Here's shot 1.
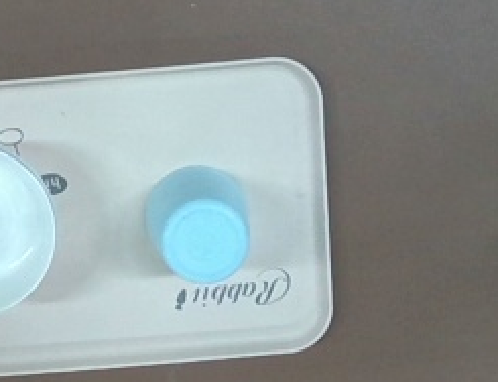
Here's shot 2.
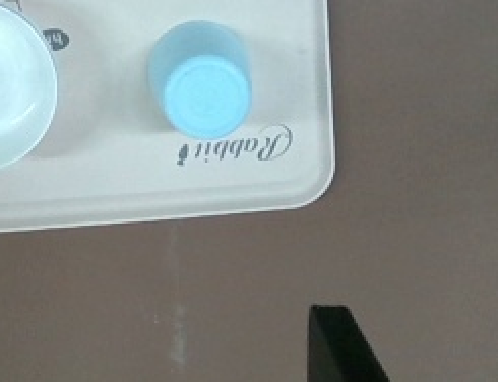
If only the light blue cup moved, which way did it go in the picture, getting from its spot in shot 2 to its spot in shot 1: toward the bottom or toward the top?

toward the bottom

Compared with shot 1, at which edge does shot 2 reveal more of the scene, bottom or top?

bottom

